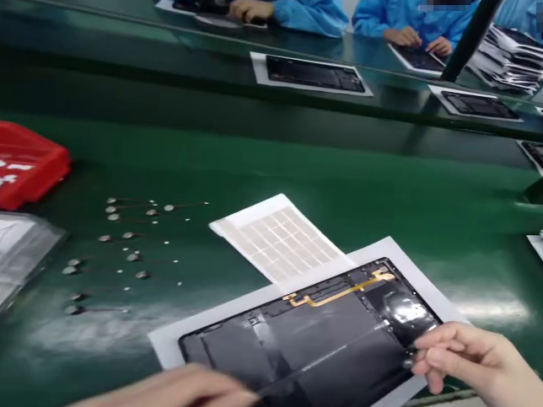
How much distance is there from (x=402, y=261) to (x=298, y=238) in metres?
0.138

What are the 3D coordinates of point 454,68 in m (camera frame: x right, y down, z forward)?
(0.555, -0.578, 0.738)

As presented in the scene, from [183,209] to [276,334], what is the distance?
23.1 cm

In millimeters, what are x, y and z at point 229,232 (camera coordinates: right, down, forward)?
(-43, 45, 332)

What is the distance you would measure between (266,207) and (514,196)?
46.5 centimetres

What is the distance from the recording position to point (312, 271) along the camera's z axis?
31.1 centimetres

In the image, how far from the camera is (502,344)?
14.6 cm

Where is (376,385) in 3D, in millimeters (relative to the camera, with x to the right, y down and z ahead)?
(92, 234, 216)

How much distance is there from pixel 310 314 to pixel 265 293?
0.057 metres

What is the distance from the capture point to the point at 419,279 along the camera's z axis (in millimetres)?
284

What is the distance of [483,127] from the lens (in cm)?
57.9

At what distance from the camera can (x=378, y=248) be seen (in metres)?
0.322

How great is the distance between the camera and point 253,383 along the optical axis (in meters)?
0.239

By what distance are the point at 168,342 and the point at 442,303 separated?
0.288 m

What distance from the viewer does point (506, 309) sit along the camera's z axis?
24.3 cm

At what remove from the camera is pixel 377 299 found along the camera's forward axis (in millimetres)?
278

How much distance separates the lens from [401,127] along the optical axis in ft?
3.169
